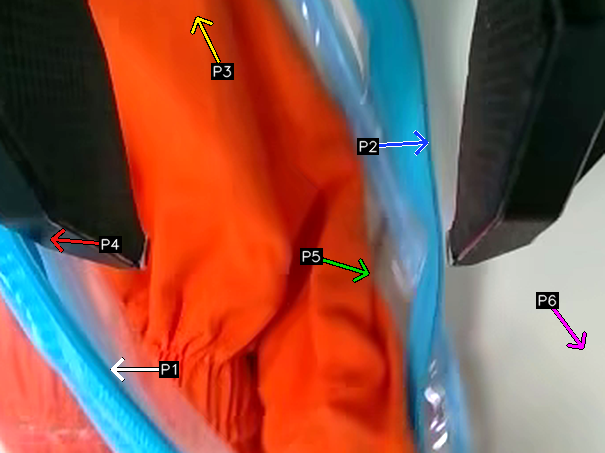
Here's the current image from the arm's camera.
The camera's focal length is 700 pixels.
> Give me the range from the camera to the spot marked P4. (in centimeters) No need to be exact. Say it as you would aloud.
eight centimetres
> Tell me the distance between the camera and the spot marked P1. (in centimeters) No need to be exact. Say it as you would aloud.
eleven centimetres
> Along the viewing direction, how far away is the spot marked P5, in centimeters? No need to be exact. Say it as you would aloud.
sixteen centimetres
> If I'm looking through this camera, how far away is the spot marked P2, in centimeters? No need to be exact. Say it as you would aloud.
fourteen centimetres
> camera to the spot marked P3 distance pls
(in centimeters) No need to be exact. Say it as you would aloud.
fourteen centimetres
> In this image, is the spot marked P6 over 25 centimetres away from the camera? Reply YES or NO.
NO
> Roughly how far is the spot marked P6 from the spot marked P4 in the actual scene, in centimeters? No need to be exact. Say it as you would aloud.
thirteen centimetres
